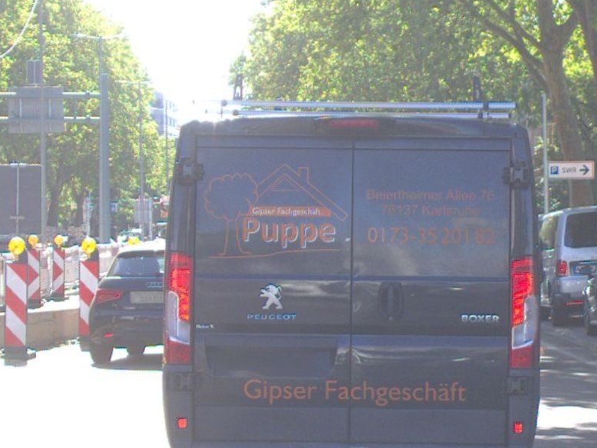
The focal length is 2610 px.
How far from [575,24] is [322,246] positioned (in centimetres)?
5520

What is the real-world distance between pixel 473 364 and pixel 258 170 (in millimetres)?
1492

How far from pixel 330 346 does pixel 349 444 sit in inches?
20.2

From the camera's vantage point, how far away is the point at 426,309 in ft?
44.0

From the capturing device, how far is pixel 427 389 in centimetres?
1351

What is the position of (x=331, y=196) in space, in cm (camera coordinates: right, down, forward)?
(17, -14, 1349)

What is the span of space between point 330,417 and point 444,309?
81 cm

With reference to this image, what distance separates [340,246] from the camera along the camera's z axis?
1349 cm

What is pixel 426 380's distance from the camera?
43.9ft

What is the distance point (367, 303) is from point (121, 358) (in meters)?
17.4

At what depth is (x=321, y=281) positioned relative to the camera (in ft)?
44.1

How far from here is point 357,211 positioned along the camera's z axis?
1348 cm

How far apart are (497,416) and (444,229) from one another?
997 mm

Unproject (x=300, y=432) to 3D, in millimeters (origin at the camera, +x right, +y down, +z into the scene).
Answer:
(7, 1067, 13495)

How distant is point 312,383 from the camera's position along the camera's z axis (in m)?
13.5

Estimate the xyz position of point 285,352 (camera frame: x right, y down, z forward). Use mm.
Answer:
(-67, 661, 13485)

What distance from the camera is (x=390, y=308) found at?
530 inches

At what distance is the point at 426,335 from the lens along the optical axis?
13.5 m
